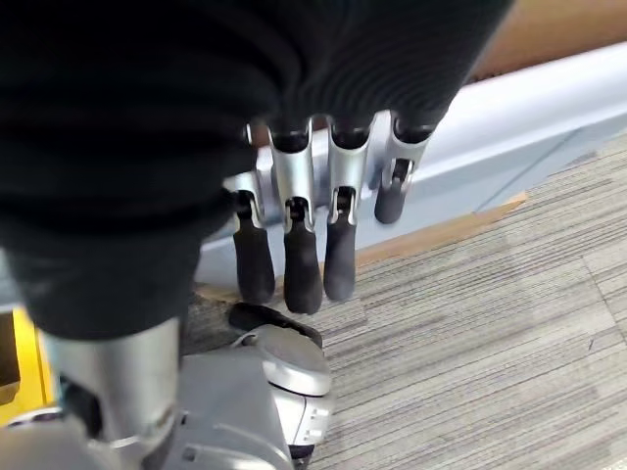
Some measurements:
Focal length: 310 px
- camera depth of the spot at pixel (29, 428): 14.3 cm
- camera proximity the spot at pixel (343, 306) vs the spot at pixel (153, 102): the spot at pixel (153, 102)
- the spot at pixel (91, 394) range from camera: 6.9 cm
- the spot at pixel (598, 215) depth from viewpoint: 61.9 cm
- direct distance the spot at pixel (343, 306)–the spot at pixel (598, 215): 54.7 cm
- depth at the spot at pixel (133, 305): 6.2 cm
